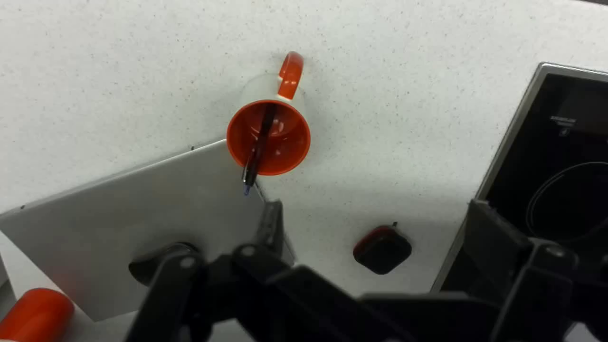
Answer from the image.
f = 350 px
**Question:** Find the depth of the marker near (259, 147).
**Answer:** 36.4 centimetres, roughly.

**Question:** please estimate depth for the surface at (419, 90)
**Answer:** That's 42.3 centimetres.

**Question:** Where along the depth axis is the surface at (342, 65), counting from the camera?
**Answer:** Somewhere near 40.5 centimetres.

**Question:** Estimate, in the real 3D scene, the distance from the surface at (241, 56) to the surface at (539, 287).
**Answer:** 37.1 centimetres

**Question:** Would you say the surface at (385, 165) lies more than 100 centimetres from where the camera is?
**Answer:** no

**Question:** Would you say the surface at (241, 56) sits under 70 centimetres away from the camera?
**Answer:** yes

